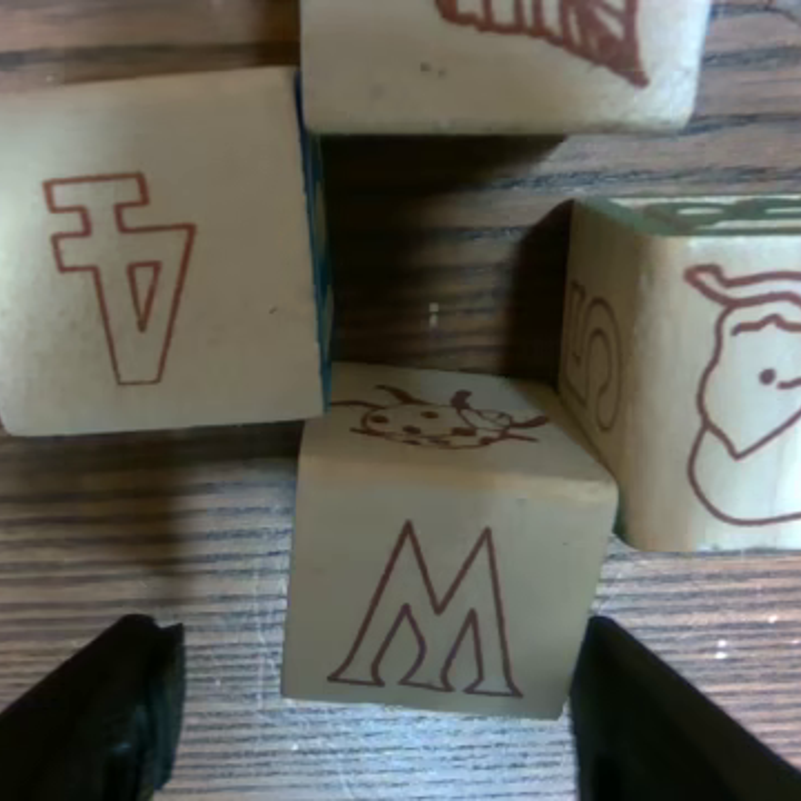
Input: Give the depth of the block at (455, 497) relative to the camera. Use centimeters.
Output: 6.9 cm from the camera.
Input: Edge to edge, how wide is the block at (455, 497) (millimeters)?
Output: Something like 30 mm.
